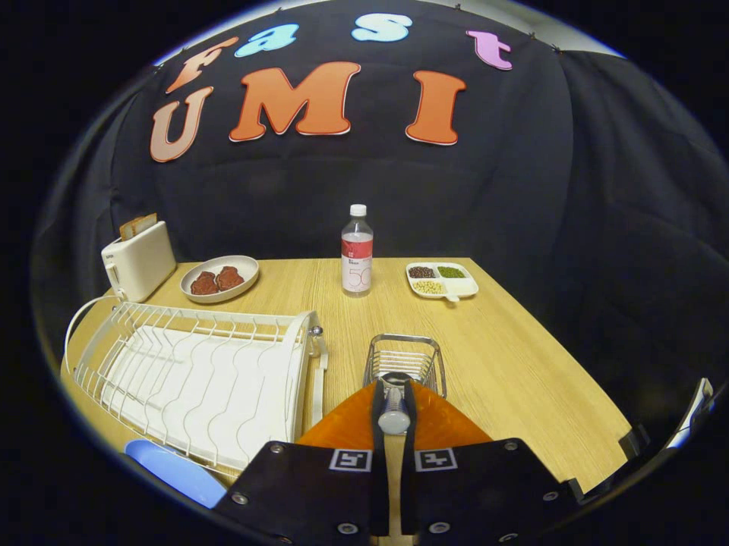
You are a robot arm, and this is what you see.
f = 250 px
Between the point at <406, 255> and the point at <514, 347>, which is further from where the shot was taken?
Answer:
The point at <406, 255>.
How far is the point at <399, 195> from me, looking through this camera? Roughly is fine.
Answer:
656 mm.
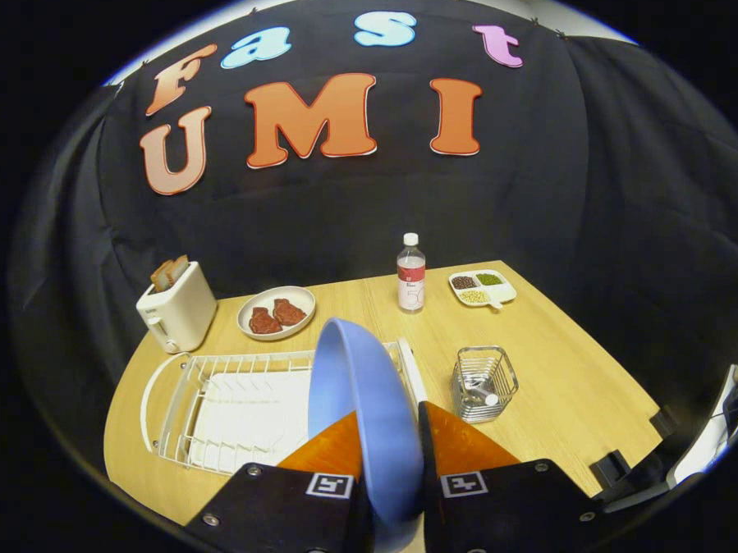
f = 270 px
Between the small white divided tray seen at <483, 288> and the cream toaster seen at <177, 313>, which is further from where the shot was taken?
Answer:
The small white divided tray.
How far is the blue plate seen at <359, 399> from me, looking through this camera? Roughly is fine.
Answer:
95 mm.
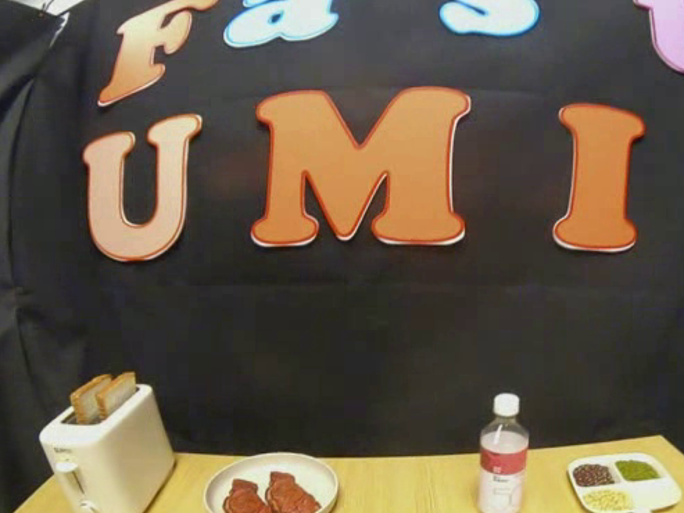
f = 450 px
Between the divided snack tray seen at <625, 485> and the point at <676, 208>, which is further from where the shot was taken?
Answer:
The point at <676, 208>.
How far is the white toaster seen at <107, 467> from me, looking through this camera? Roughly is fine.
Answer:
459 mm.
